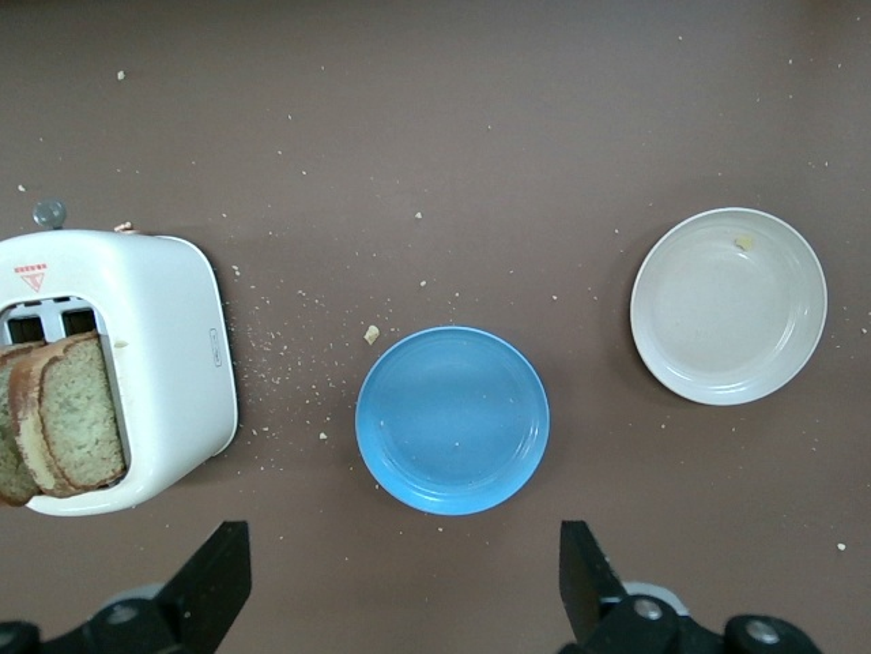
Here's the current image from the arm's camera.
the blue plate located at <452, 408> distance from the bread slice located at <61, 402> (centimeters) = 34
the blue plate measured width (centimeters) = 20
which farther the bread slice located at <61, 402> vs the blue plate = blue plate
